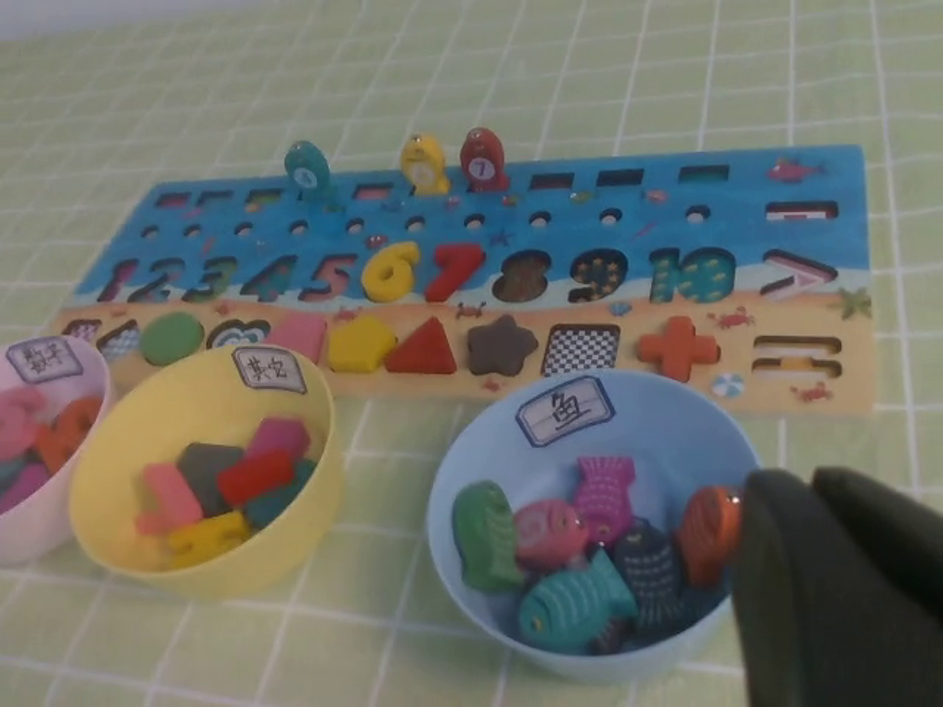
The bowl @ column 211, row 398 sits 17.3 inches from the camera.
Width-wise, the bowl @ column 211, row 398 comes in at 4.7 inches.
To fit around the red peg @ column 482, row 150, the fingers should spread 1.0 inches.
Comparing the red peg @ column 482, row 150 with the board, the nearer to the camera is the board.
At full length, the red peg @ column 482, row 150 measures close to 1.5 inches.
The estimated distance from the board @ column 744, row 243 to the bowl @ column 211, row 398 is 10.8 inches.
